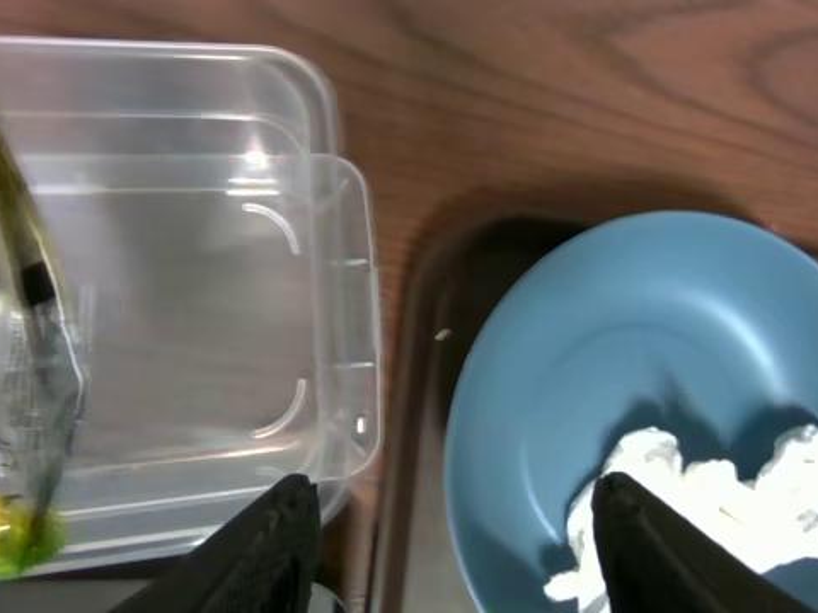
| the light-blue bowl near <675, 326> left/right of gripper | Right |
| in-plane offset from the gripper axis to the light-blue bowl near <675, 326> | Right by 10.8 centimetres, down by 5.2 centimetres |
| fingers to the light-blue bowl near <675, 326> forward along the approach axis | 16.2 centimetres |
